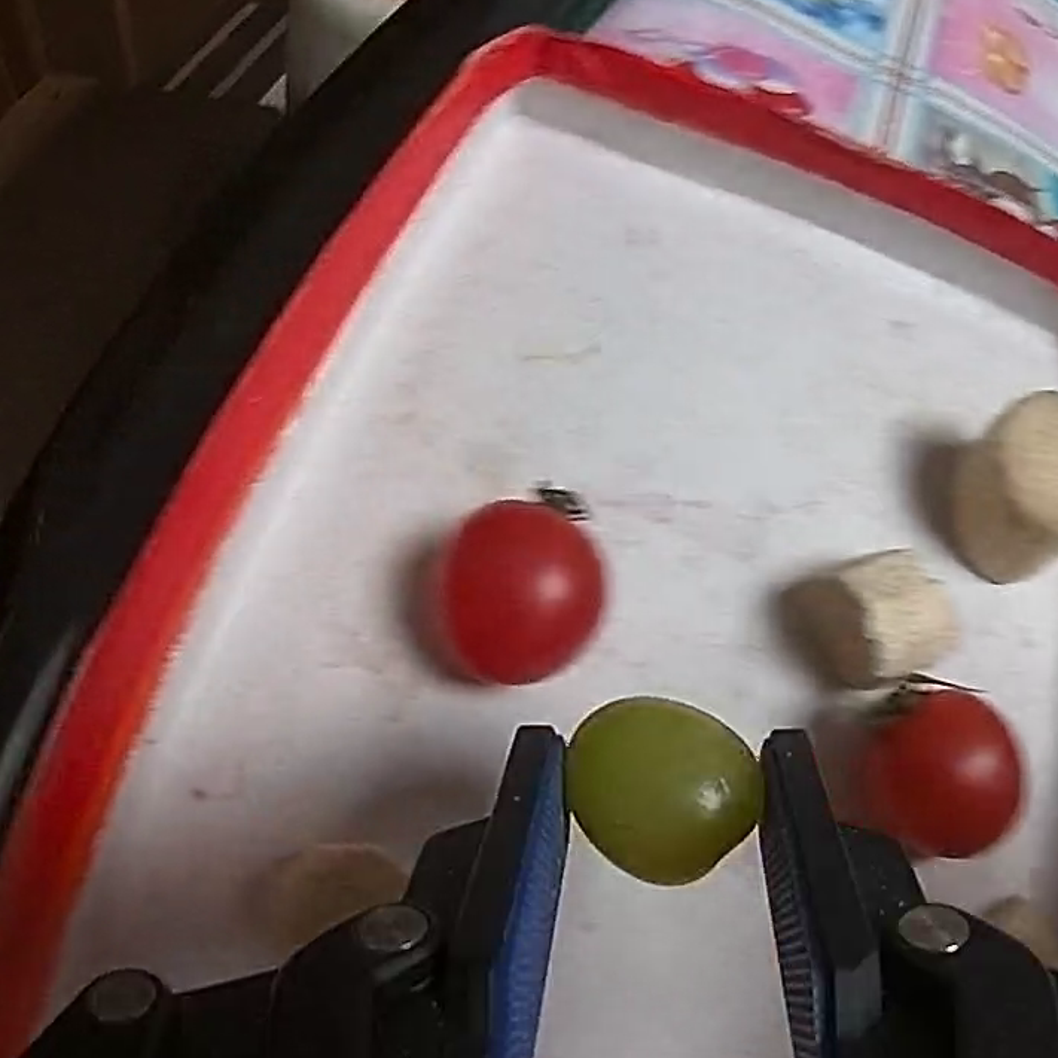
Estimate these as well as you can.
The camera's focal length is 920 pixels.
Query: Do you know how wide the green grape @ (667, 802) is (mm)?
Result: 26
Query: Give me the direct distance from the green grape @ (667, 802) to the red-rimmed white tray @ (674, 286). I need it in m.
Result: 0.143
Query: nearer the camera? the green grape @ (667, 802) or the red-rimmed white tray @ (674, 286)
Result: green grape
